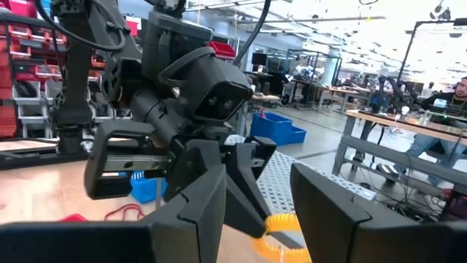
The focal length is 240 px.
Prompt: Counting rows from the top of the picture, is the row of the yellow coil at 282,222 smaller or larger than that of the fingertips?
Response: Larger

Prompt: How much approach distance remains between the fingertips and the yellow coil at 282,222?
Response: About 3.1 centimetres

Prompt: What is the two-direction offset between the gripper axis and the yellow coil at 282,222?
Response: 2.2 centimetres to the right / 5.6 centimetres down

